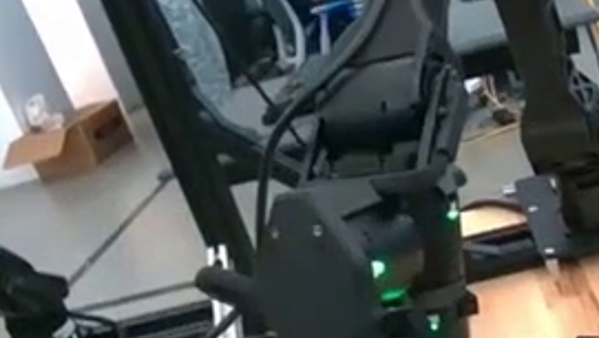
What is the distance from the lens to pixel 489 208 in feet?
2.82

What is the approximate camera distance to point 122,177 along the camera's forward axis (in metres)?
5.43

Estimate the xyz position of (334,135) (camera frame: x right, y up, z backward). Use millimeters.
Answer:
(21, 18, -396)

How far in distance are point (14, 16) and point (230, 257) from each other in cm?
596.4

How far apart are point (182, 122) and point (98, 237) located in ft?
12.48

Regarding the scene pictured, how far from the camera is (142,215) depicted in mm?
4440

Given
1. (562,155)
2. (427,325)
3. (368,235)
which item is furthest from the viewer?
(562,155)

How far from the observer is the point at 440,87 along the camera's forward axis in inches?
14.60

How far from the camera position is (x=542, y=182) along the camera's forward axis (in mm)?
817

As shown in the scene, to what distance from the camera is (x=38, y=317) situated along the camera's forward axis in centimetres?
81.2

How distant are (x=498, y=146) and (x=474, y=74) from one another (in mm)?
2536

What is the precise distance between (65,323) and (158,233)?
329.0 cm

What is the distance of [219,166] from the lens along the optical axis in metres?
0.72

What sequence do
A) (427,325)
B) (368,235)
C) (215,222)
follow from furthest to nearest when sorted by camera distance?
(215,222) → (427,325) → (368,235)

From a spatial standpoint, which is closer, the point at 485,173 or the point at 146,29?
the point at 146,29

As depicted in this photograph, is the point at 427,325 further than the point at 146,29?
No

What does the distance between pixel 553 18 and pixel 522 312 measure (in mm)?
262

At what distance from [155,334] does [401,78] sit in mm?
540

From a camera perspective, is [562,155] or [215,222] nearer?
[562,155]

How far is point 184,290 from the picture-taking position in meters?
3.21

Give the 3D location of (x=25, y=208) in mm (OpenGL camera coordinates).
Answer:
(-1896, -303, -5497)

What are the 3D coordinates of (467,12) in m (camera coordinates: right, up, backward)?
(0.326, 0.302, -1.380)

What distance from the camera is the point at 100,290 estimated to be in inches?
139.51
